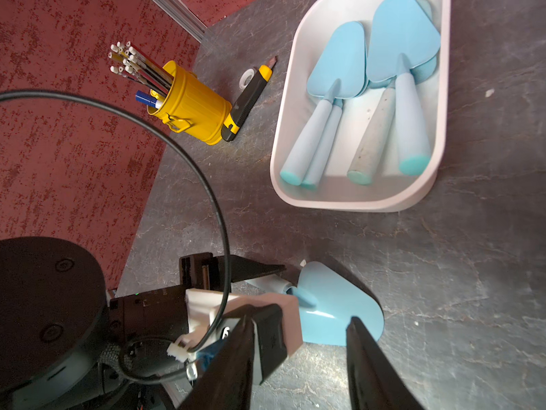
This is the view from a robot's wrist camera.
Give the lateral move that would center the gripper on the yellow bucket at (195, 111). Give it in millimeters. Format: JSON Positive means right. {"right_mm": -178}
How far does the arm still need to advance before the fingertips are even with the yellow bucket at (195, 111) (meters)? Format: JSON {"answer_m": 0.353}
